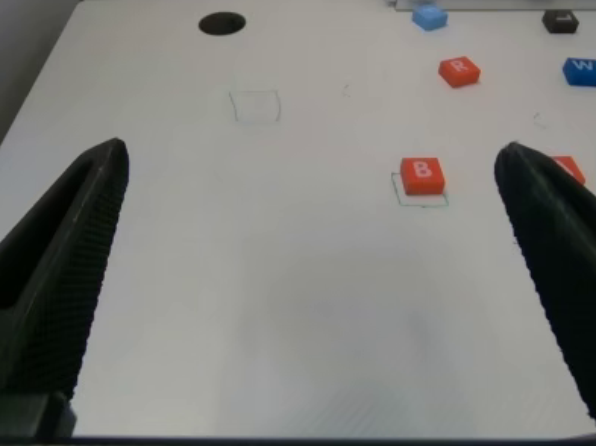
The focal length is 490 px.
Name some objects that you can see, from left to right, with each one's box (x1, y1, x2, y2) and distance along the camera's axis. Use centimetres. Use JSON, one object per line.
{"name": "red letter block", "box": [400, 158, 446, 196], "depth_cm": 39.6}
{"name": "blue letter block", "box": [412, 3, 447, 30], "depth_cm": 57.7}
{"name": "red letter block", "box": [438, 56, 481, 88], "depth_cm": 49.4}
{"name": "black letter block", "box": [543, 9, 579, 33], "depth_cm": 56.3}

